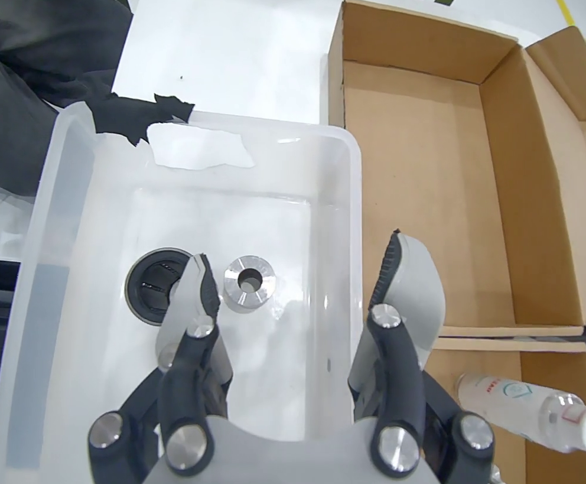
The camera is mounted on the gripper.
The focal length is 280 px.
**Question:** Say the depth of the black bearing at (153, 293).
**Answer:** I'd say 20.5 centimetres.

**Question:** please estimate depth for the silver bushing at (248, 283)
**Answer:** The camera is 22.4 centimetres from the silver bushing at (248, 283).

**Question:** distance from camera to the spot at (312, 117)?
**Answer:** 31.6 centimetres or so.

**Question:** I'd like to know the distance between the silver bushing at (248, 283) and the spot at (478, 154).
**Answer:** I'd say 30.7 centimetres.

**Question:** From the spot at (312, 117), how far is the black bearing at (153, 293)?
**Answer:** Looks like 24.0 centimetres.

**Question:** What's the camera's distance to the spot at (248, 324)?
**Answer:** Roughly 25.1 centimetres from the viewpoint.

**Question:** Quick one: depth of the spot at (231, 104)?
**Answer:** 30.9 centimetres, roughly.

